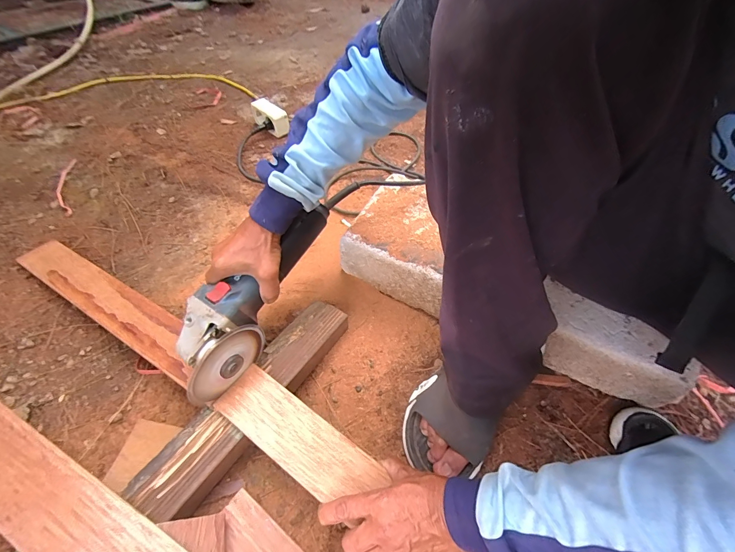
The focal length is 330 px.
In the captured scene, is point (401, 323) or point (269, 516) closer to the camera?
point (269, 516)

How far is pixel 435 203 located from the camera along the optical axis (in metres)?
0.247

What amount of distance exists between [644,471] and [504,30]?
0.267m

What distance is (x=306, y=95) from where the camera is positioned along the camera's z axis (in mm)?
1000

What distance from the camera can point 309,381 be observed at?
1.589 feet

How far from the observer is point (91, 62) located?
45.00 inches

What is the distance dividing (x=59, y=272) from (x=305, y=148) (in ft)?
1.670

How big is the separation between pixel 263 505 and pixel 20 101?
1.265 meters

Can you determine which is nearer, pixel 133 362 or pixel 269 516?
pixel 269 516

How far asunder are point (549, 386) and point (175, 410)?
0.533m

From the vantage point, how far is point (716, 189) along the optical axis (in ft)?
0.686

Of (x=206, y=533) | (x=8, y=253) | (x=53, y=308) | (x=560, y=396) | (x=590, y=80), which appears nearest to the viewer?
(x=590, y=80)

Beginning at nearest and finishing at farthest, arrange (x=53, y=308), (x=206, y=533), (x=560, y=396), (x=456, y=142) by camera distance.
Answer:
(x=456, y=142) → (x=206, y=533) → (x=560, y=396) → (x=53, y=308)

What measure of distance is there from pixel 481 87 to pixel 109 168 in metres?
0.904

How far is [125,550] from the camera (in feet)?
0.976

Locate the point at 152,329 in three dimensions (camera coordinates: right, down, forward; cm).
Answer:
(-30.8, 7.7, 48.0)

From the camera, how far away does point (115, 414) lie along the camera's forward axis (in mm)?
441

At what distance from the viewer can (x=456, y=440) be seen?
0.405m

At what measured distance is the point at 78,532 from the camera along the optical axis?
29.9cm

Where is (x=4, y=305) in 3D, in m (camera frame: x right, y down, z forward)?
(-0.589, 0.049, 0.542)

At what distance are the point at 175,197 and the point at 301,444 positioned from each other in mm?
592

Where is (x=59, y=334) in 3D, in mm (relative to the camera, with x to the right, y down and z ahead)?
(-477, 91, 516)
